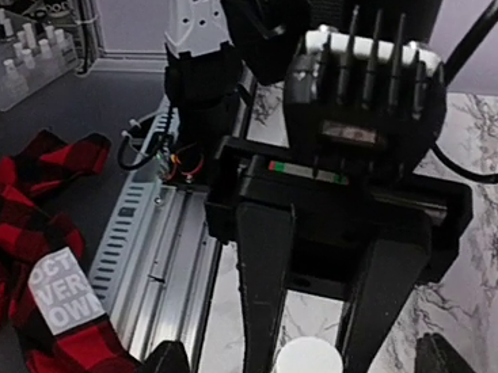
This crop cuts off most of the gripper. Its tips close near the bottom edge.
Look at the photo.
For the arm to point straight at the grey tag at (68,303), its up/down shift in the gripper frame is 7.7 inches down.
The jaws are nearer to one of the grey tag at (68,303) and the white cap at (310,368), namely the white cap.
